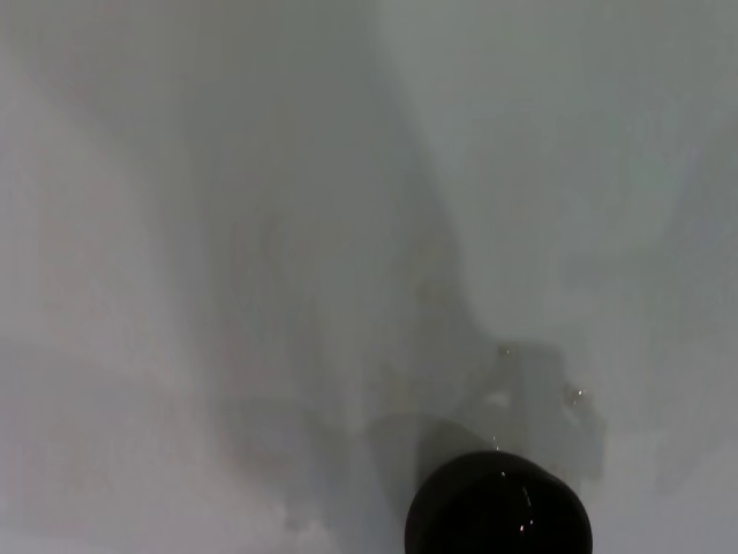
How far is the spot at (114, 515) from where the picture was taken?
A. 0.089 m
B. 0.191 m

B. 0.191 m

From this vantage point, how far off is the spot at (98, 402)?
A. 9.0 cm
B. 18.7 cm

B. 18.7 cm

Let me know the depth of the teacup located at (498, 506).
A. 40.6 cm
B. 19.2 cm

B. 19.2 cm

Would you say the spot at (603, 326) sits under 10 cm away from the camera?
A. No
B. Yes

A. No

